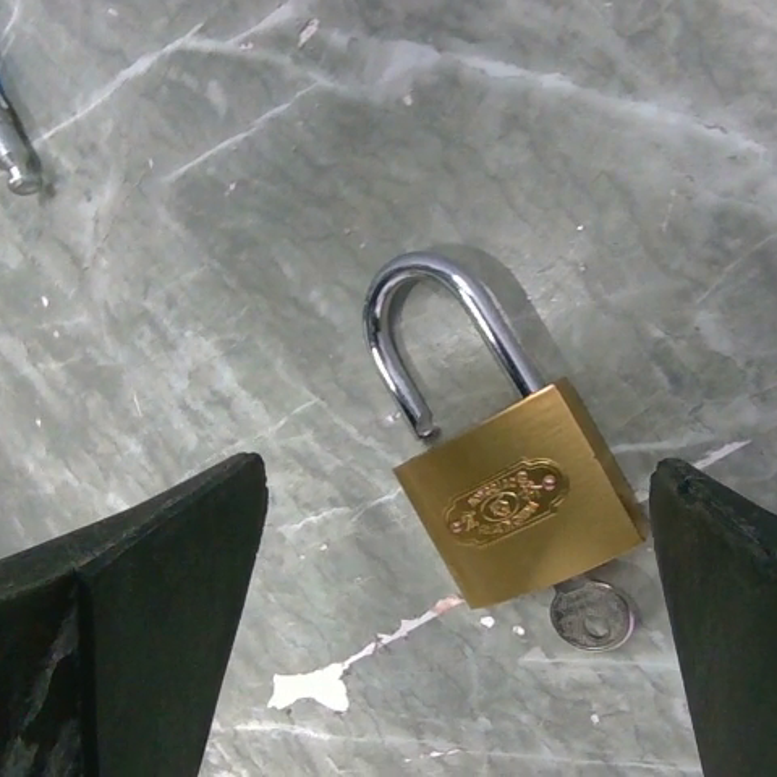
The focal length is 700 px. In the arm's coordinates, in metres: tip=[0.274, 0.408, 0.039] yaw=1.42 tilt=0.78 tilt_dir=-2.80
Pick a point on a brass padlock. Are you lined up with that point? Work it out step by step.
Brass padlock: pixel (517, 489)
Where the gripper would land if lowered vertically: (475, 462)
Gap right in the picture ≈ 0.010 m
Gap up in the picture ≈ -0.006 m
Picture right, in the arm's axes = (cos(yaw), sin(yaw)) = (cos(1.42), sin(1.42)) = (0.150, 0.989)
Picture up, in the arm's axes = (-sin(yaw), cos(yaw)) = (-0.989, 0.150)
Move = gap right * picture right + gap up * picture up = 0.010 * (0.150, 0.989) + (-0.006) * (-0.989, 0.150) = (0.007, 0.009) m
New position = tip + move = (0.274, 0.408) + (0.007, 0.009) = (0.281, 0.417) m
Length of the move = sqrt(0.007^2 + 0.009^2) = 0.011 m
Lined up (within 0.02 m)? 0.011 < 0.02, so yes
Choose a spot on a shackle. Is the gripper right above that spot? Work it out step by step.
Shackle: pixel (423, 266)
Where the gripper would land if lowered vertically: (475, 462)
Gap right in the picture ≈ -0.020 m
Gap up in the picture ≈ 0.043 m
Picture right, in the arm's axes = (cos(yaw), sin(yaw)) = (cos(1.42), sin(1.42)) = (0.150, 0.989)
Picture up, in the arm's axes = (-sin(yaw), cos(yaw)) = (-0.989, 0.150)
Move = gap right * picture right + gap up * picture up = -0.020 * (0.150, 0.989) + 0.043 * (-0.989, 0.150) = (-0.046, -0.013) m
New position = tip + move = (0.274, 0.408) + (-0.046, -0.013) = (0.228, 0.395) m
Length of the move = sqrt((-0.046)^2 + (-0.013)^2) = 0.048 m
Lined up (within 0.02 m)? 0.048 >= 0.02, so no
